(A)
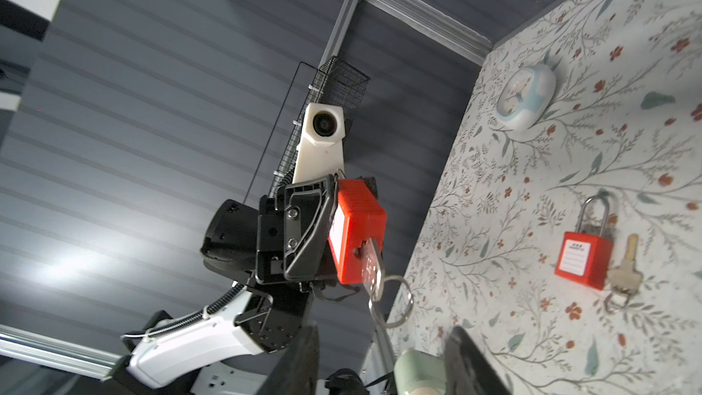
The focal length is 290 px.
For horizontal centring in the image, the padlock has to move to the left.
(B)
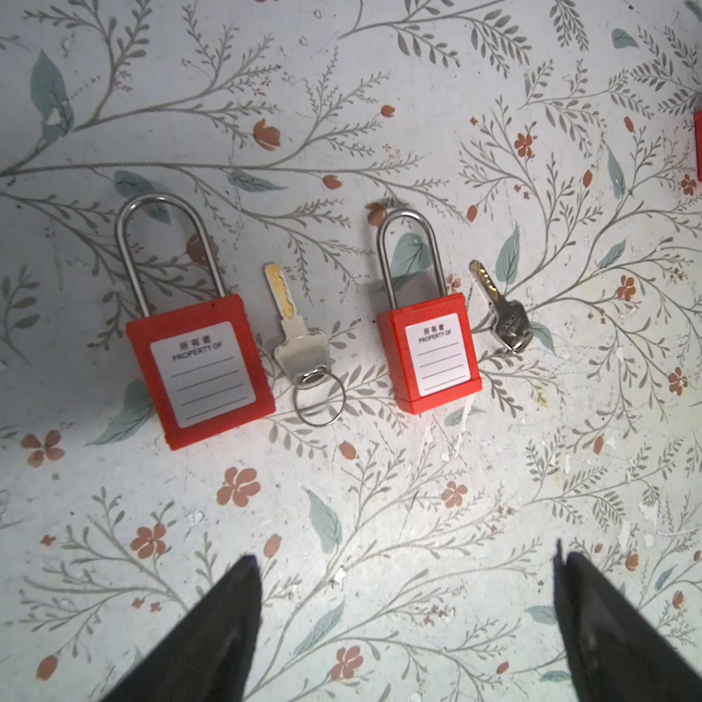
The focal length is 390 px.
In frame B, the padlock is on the left.
